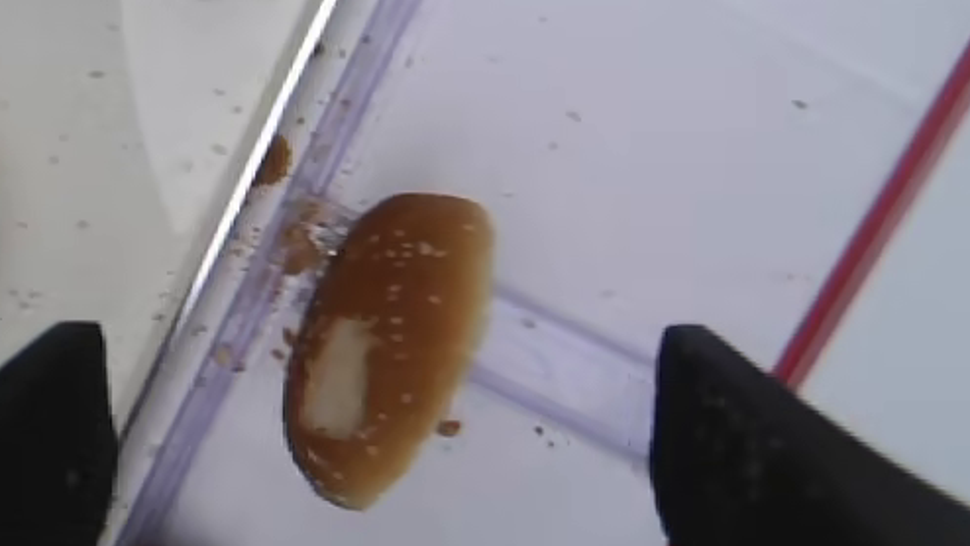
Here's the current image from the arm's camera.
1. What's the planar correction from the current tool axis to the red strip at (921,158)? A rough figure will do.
17 cm to the right, then 4 cm down
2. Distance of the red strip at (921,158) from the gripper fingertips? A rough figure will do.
25 cm
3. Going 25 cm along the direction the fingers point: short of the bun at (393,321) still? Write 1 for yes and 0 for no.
0
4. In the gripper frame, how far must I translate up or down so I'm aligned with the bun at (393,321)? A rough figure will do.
6 cm down
